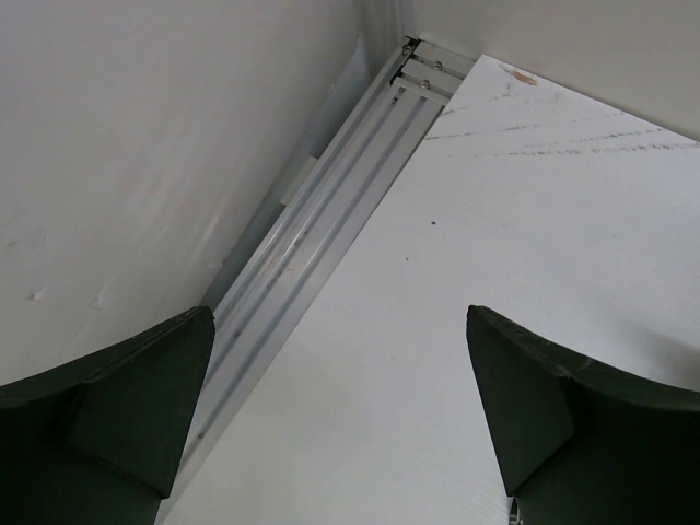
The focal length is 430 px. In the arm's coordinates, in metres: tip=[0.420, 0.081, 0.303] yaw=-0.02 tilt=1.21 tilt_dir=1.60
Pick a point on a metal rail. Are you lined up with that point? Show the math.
Metal rail: at (328, 219)
Spot straight below the gripper: (388, 375)
Offset right in the image ≈ -0.063 m
Offset up in the image ≈ 0.177 m
Image right, in the arm's axes = (cos(yaw), sin(yaw)) = (cos(-0.02), sin(-0.02)) = (1.000, -0.020)
Image up, in the arm's axes = (-sin(yaw), cos(yaw)) = (0.020, 1.000)
Move = offset right * image right + offset up * image up = -0.063 * (1.000, -0.020) + 0.177 * (0.020, 1.000) = (-0.059, 0.178) m
Goal = tip + move = (0.420, 0.081) + (-0.059, 0.178) = (0.361, 0.259) m
Distance to move = sqrt((-0.059)^2 + 0.178^2) = 0.188 m
Lined up (within 0.02 m)? 0.188 >= 0.02, so no
